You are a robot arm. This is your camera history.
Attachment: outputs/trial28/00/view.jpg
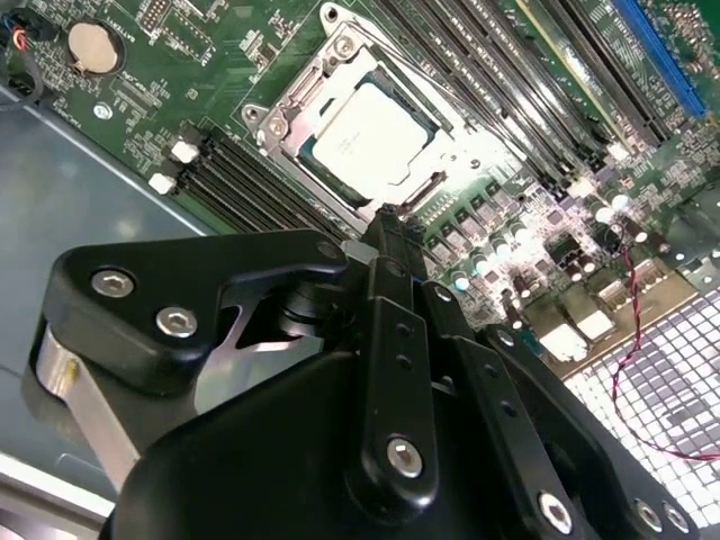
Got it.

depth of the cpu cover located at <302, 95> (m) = 0.197
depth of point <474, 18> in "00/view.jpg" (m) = 0.183
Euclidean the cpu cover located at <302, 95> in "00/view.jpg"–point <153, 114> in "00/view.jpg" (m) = 0.072
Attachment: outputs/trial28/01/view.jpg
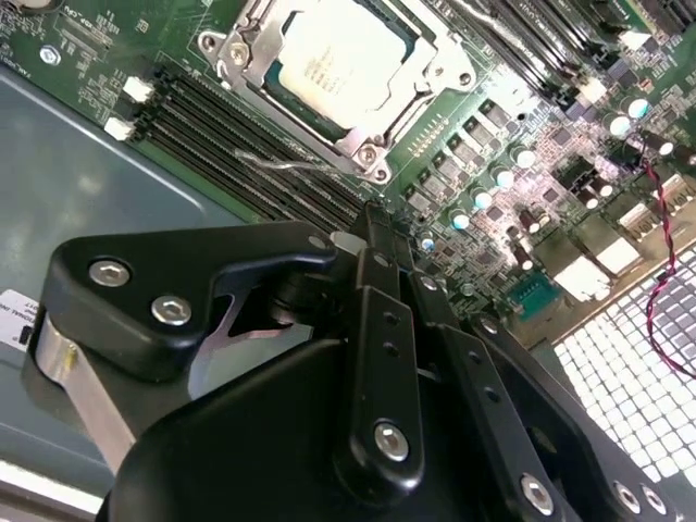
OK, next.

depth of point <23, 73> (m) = 0.187
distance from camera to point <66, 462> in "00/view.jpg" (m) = 0.112
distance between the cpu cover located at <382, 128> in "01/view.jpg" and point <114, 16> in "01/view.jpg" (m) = 0.120
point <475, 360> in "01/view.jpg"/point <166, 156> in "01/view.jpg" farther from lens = point <166, 156> in "01/view.jpg"
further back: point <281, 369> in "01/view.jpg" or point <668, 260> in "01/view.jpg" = point <668, 260> in "01/view.jpg"
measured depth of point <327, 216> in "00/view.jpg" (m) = 0.233
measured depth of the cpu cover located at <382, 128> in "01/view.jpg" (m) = 0.190
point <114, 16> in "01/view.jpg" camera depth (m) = 0.175
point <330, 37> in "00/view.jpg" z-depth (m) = 0.186
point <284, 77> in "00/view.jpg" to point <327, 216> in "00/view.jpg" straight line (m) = 0.070
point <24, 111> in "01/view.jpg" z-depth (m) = 0.183
